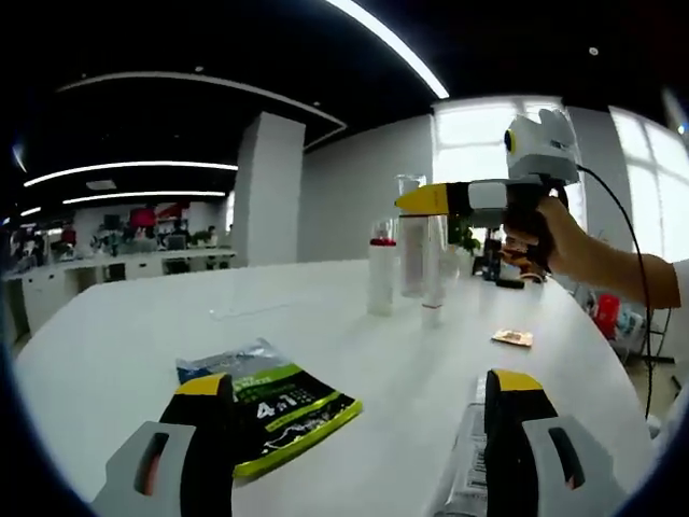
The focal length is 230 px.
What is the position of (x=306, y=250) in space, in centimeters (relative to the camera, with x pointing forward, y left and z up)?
(398.8, 85.7, 37.1)

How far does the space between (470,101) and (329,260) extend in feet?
9.919

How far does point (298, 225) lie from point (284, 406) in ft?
13.639

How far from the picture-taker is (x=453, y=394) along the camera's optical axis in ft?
0.539

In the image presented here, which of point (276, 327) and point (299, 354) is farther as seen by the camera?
point (276, 327)

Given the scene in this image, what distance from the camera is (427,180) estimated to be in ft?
7.710

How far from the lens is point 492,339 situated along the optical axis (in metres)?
0.270

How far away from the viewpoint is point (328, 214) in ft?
11.571

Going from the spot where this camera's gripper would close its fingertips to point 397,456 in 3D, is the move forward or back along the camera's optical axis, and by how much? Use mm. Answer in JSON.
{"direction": "back", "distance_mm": 19}

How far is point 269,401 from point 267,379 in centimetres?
3.2

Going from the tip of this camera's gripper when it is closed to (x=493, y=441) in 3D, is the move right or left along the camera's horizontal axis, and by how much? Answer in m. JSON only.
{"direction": "right", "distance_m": 0.053}

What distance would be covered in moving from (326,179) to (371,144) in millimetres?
1015

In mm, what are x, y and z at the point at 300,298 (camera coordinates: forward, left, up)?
(461, 111, -57)

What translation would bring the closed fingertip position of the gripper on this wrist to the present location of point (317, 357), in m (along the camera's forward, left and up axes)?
(0.110, 0.038, -0.043)

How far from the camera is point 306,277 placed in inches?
28.14

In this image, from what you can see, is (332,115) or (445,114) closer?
(445,114)

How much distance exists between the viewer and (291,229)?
111.51 inches

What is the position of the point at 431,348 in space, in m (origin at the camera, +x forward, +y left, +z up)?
(0.258, -0.095, -0.095)

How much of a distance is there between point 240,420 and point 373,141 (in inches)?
132.57

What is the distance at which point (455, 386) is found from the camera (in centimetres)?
17.7

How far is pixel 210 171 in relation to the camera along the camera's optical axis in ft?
13.313

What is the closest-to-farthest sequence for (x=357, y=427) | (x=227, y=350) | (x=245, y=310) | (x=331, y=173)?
(x=357, y=427) → (x=227, y=350) → (x=245, y=310) → (x=331, y=173)

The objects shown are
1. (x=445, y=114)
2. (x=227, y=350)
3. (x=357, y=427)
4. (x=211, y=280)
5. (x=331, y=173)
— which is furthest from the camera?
(x=331, y=173)

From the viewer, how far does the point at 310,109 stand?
2.353 m

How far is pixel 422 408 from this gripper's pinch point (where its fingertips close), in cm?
8.5

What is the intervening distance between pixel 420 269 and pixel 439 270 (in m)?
0.109

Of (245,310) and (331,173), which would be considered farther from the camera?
(331,173)
